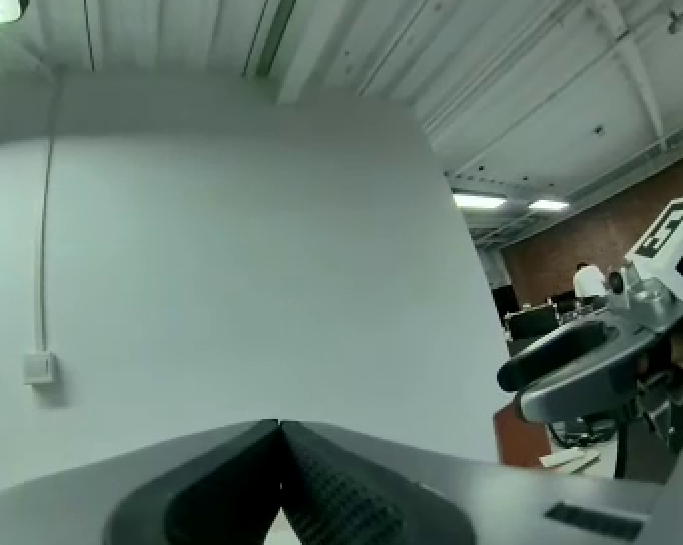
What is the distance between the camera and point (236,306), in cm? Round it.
90 cm

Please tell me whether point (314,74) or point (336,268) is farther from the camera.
point (314,74)

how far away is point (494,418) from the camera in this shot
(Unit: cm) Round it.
137 cm

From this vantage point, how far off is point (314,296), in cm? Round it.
106 cm

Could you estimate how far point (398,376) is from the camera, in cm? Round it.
114 cm

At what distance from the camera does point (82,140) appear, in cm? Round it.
77 cm

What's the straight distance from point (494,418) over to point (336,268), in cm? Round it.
109 cm

